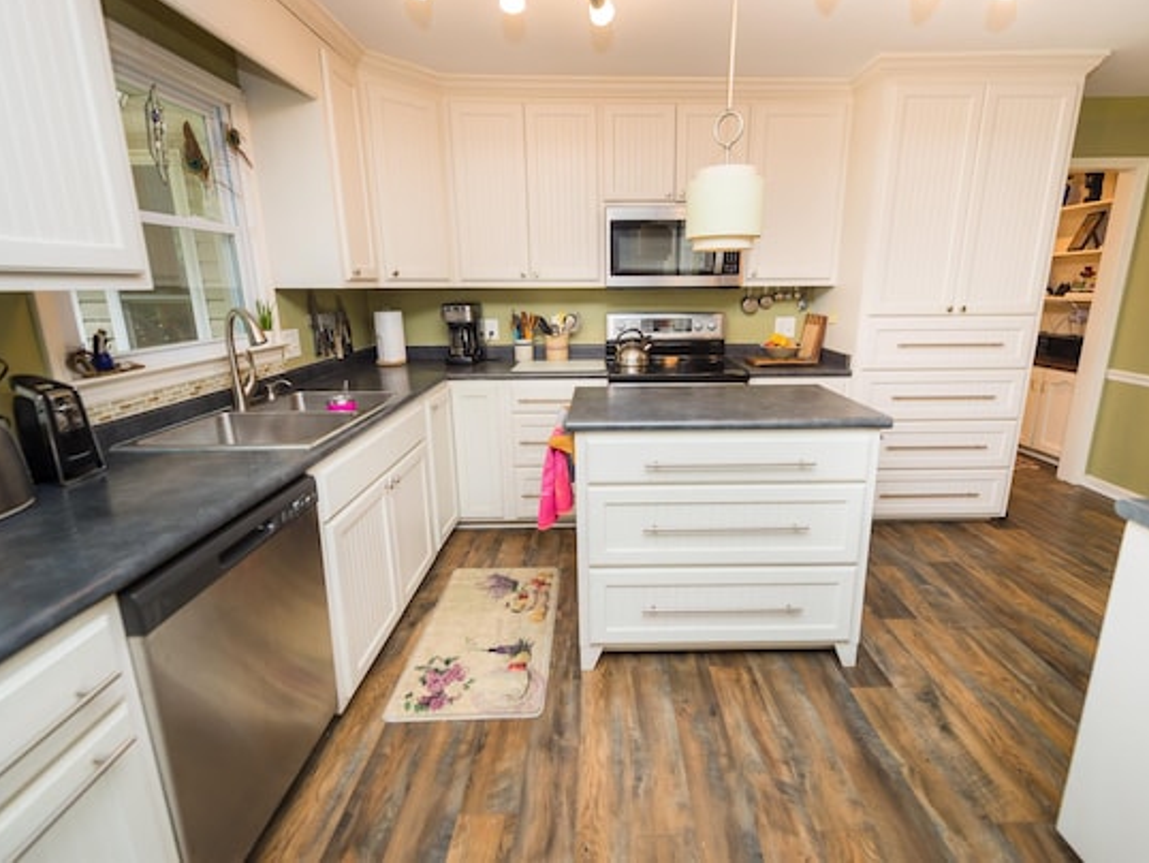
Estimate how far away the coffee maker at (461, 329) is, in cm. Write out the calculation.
Edge pixels: (460, 302), (467, 364)
Physical span: about 39.3 cm
Span in pixels = sqrt((467 - 460)^2 + (364 - 302)^2) = 62 px
Focal length: about 500 px
Distance = focal length * physical span / span in pixels = 500 * 39.3 / 62 = 316.9 cm
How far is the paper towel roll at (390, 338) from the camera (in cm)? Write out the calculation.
Edge pixels: (388, 310), (392, 366)
Physical span: about 33.2 cm
Span in pixels = sqrt((392 - 388)^2 + (366 - 310)^2) = 56 px
Distance = focal length * physical span / span in pixels = 500 * 33.2 / 56 = 296.4 cm
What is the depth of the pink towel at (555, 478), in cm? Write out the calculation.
Edge pixels: (560, 426), (551, 528)
Physical span: about 39.5 cm
Span in pixels = sqrt((560 - 551)^2 + (528 - 426)^2) = 102 px
Distance = focal length * physical span / span in pixels = 500 * 39.5 / 102 = 193.6 cm
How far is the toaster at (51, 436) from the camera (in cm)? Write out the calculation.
Edge pixels: (31, 374), (70, 481)
Physical span: about 27.4 cm
Span in pixels = sqrt((70 - 31)^2 + (481 - 374)^2) = 114 px
Distance = focal length * physical span / span in pixels = 500 * 27.4 / 114 = 120.2 cm
